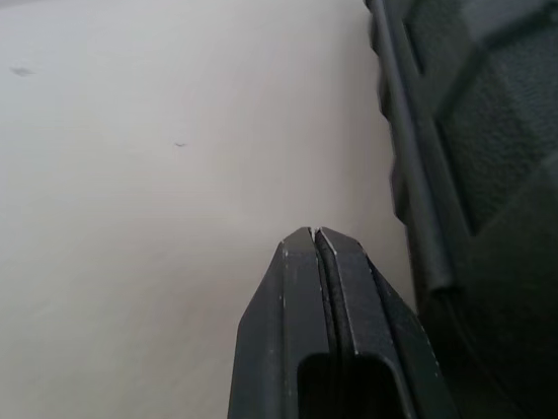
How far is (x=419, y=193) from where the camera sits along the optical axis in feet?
0.269

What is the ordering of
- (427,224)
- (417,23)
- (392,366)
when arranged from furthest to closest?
(417,23), (427,224), (392,366)

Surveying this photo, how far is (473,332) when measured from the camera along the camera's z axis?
0.068 m

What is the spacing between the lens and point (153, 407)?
0.077m

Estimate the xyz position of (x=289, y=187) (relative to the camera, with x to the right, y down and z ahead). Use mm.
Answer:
(3, -6, 116)

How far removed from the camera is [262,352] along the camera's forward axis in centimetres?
5.9

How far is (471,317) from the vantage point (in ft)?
0.224

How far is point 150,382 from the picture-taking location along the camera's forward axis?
80mm

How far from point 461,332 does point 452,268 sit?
1.1 cm

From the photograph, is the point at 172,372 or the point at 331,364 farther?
the point at 172,372

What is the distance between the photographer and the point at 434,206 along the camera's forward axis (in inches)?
3.13

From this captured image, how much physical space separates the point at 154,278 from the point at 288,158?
5.4 centimetres

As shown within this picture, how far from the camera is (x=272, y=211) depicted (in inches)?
4.32

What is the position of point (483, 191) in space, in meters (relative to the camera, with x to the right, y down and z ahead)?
(0.036, -0.003, 0.070)

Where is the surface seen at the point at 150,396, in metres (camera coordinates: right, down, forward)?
(-0.026, 0.038, 0.079)

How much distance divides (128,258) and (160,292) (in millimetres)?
14

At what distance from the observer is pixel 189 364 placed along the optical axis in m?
0.081

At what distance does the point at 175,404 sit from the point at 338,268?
42 mm

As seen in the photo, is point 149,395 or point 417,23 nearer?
point 149,395

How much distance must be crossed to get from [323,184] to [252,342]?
0.065 meters

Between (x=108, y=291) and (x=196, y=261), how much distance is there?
2.2 cm

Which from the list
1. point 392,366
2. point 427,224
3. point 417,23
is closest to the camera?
point 392,366
